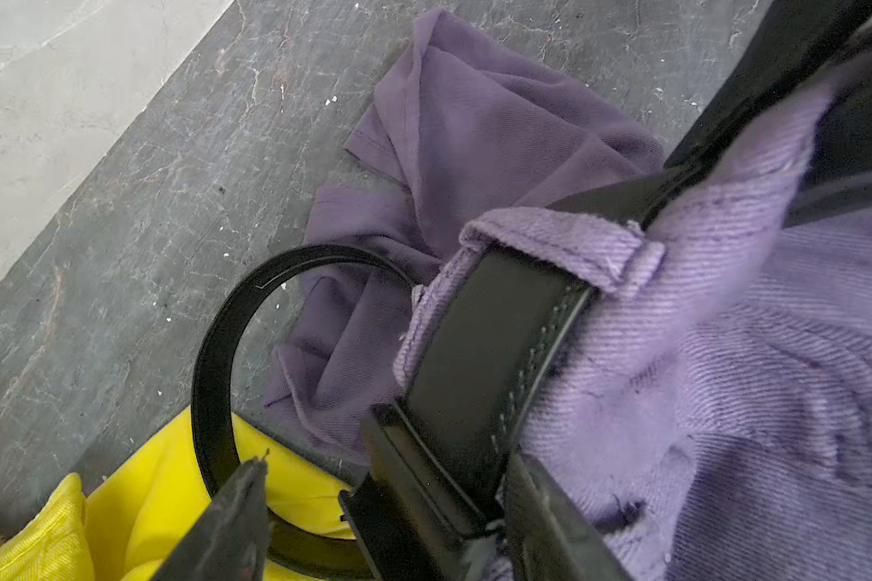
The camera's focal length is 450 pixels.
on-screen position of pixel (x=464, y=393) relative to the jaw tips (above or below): above
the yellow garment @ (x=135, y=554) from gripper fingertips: 0.31 metres
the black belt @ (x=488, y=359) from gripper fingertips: 0.03 metres
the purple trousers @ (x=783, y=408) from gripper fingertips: 0.10 metres
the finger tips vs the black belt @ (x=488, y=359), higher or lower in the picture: lower
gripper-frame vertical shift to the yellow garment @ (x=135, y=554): down: 0.23 metres
